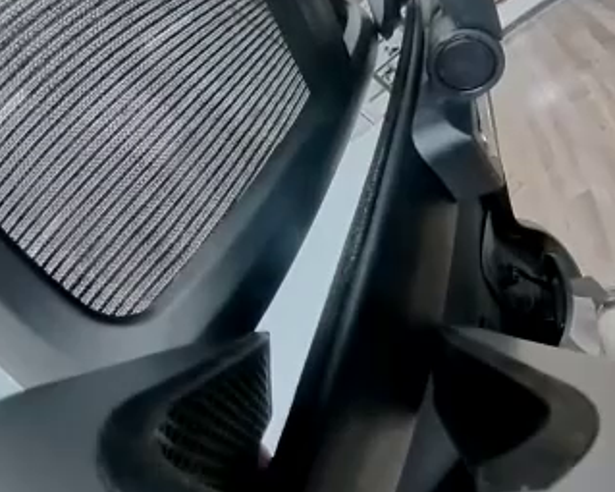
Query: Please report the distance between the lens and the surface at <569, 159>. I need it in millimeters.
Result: 747
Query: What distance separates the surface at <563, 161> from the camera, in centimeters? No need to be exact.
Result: 77
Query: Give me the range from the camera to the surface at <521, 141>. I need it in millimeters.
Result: 955
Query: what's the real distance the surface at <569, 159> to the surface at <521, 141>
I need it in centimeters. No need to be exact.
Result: 25
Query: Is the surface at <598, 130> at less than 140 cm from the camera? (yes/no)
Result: yes
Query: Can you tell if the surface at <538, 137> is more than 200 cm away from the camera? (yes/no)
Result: no
